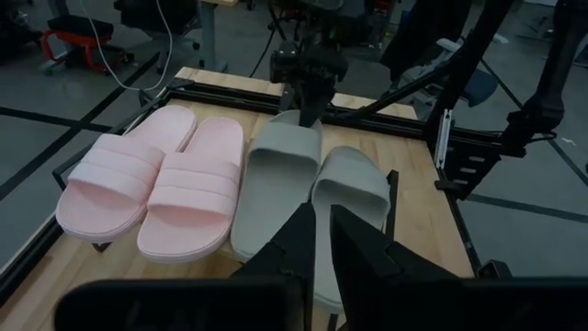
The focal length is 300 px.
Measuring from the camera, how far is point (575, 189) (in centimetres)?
224.3

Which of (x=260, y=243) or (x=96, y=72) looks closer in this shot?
(x=260, y=243)

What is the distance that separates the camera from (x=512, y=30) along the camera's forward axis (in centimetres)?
460.5

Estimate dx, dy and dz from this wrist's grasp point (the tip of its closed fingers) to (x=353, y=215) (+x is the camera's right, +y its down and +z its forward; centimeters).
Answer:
(0.8, -0.4, -1.5)

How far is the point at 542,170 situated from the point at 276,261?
9.972 feet

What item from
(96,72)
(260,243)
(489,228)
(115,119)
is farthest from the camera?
(96,72)

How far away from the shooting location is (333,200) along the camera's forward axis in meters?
0.382

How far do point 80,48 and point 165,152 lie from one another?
287.1 centimetres

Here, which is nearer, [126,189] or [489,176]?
[126,189]

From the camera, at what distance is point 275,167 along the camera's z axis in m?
0.400

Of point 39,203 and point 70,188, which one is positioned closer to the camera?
point 70,188

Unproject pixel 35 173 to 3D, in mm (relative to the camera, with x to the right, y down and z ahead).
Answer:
(-1465, 28, 1656)

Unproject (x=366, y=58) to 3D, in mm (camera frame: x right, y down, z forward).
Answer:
(765, -1196, 3230)

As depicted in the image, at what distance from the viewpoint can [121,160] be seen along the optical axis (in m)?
0.353

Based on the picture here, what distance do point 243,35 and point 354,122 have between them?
10.468 feet

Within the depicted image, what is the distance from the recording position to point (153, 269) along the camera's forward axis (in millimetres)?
469

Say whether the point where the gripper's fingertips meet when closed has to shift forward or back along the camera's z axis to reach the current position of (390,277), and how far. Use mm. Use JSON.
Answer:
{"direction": "back", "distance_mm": 52}

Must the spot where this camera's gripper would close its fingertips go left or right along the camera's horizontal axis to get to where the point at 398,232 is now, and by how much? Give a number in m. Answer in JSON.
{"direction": "right", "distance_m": 0.196}

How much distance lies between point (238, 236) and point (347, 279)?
0.862 ft

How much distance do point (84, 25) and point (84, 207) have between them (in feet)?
9.493

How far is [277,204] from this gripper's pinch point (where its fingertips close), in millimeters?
267

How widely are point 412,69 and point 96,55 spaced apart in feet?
8.606

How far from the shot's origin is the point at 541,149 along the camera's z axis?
260.3 cm

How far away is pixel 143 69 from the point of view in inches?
105.87

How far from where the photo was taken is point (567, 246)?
180.1cm

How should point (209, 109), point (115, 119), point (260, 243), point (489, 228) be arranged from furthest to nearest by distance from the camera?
point (115, 119) > point (489, 228) > point (209, 109) > point (260, 243)

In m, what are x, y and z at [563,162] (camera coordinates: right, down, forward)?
(2.279, -0.051, 2.504)
